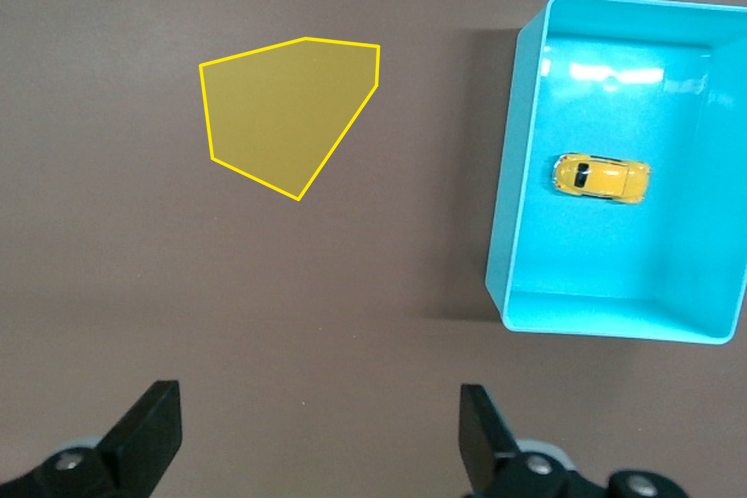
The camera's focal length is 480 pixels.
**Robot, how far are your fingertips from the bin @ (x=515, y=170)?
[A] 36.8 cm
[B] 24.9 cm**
[A] 36.8 cm

